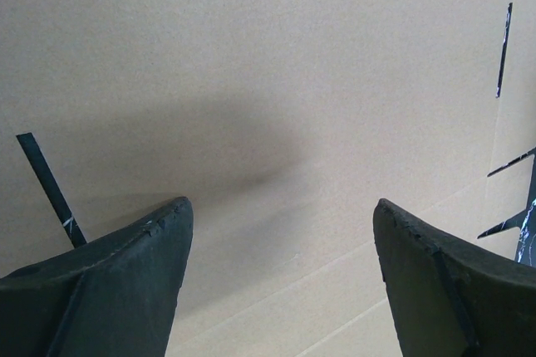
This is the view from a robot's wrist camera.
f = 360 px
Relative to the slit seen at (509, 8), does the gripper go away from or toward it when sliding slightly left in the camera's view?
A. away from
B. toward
A. away from
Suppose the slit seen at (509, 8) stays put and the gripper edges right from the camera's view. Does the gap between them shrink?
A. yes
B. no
A. yes
